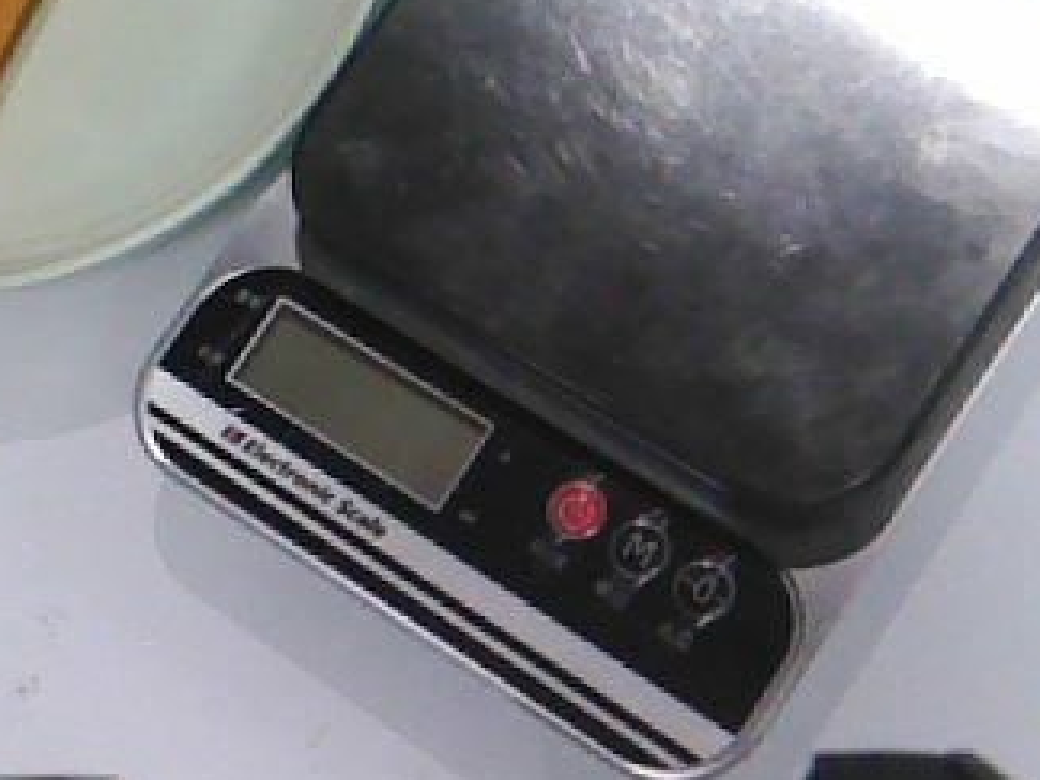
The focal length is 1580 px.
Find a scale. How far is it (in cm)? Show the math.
Location: (701, 168)
Opposite edges: (386, 11), (967, 389)
Apparent size = √((967 − 386)² + (389 − 11)²) = 693 px
Real size ≈ 13.9 cm
Depth = focal length × real size ÷ apparent size = 1580 × 13.9 ÷ 693 = 31.7 cm
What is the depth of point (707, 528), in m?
0.305
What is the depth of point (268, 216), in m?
0.337
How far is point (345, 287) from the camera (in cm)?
32.6
